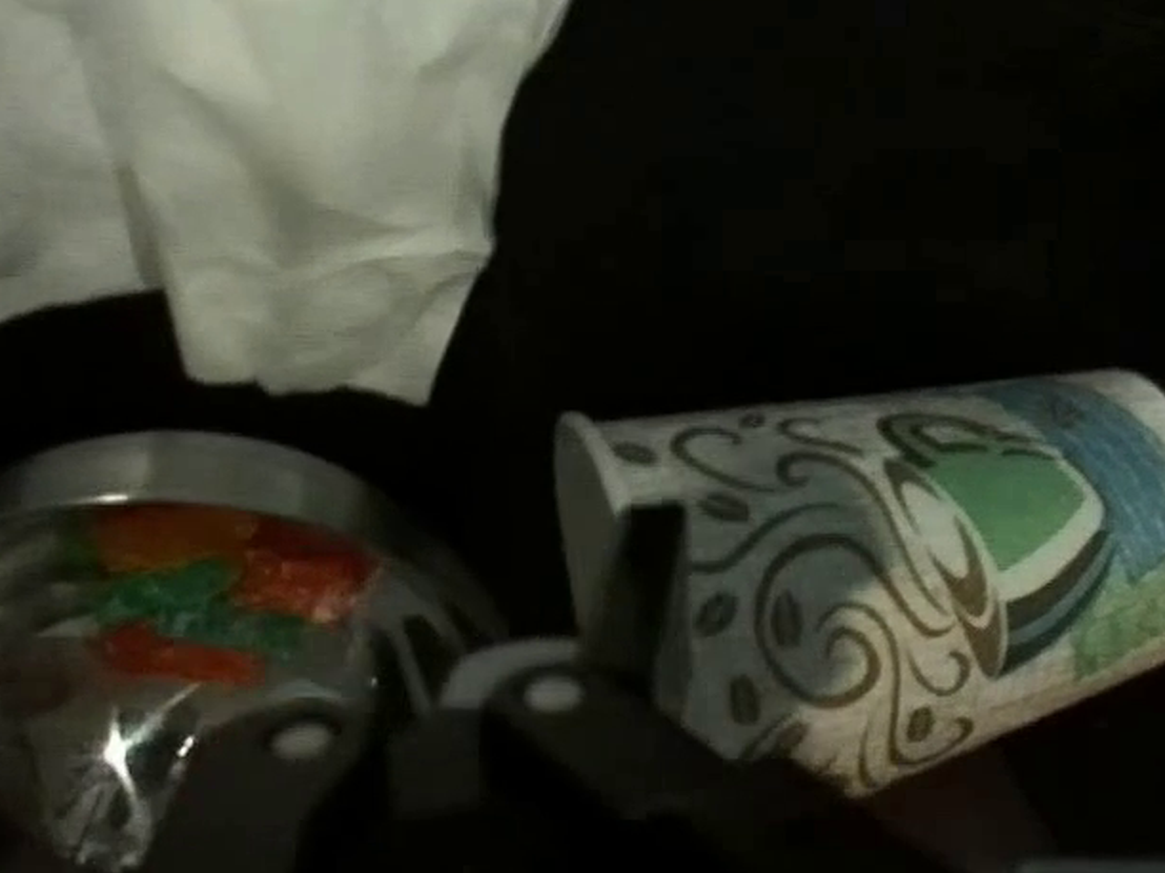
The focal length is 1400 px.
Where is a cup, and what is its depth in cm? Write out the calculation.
Pixel: (958, 544)
Opposite edges: (883, 397), (915, 771)
Span in the image = sqrt((915 - 883)**2 + (771 - 397)**2) = 375 px
Physical span ~ 6.7 cm
Distance from the camera = focal length * physical span / span in the image = 1400 * 6.7 / 375 = 25.0 cm
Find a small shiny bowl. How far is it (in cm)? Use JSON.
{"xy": [185, 586], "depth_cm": 26.8}
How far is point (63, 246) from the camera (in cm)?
23.5
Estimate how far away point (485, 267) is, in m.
0.259
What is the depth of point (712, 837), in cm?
9.0
